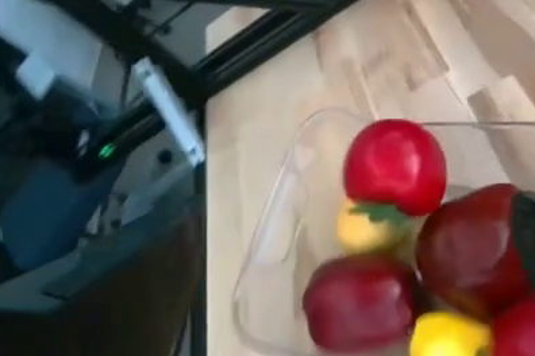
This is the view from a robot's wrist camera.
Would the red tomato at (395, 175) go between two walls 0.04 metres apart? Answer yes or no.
No
